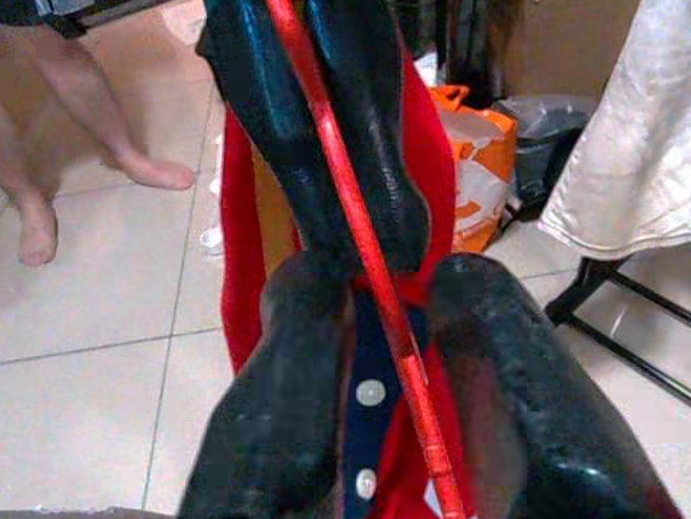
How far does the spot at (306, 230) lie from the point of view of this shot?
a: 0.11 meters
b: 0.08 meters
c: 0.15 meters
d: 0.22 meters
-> a
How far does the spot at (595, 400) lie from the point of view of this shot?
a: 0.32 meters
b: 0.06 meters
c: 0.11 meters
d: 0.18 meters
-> b
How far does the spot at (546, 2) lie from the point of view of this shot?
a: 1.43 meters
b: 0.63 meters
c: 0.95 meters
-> c
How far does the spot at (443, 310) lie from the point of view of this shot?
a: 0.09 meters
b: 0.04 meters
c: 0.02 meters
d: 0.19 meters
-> a
